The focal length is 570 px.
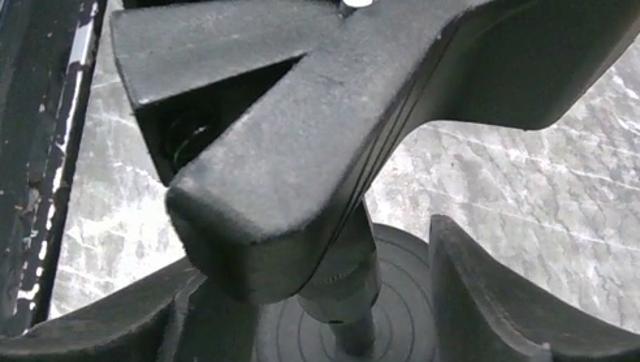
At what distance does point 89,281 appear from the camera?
0.968 ft

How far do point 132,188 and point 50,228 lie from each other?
0.151ft

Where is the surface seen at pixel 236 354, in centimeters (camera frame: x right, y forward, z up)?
(-1.7, 11.8, -3.5)

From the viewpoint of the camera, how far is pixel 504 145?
0.296m

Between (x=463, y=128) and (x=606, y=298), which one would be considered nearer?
(x=606, y=298)

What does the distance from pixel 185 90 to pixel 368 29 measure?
0.022 m

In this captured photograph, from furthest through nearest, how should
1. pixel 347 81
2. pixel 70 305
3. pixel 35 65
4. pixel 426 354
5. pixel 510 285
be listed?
pixel 35 65 → pixel 70 305 → pixel 426 354 → pixel 510 285 → pixel 347 81

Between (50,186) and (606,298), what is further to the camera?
(50,186)

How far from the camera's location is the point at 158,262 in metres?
0.295

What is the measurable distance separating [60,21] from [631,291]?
36.5 centimetres

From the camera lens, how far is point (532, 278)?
267 mm

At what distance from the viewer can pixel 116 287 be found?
0.292 meters

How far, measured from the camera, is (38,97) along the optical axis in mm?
345

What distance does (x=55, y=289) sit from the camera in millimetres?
296

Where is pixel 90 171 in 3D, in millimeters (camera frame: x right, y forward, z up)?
(-126, 321, 6)

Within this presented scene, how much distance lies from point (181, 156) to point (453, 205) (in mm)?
235

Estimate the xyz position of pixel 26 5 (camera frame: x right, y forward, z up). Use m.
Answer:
(-0.189, 0.375, 0.113)

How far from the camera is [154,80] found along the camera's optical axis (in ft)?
0.205

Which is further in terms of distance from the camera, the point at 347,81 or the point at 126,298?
the point at 126,298

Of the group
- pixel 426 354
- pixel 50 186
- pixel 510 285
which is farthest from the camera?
pixel 50 186

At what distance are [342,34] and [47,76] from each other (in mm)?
334

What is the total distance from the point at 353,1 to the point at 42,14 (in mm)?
363

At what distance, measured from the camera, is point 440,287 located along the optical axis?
0.120 meters
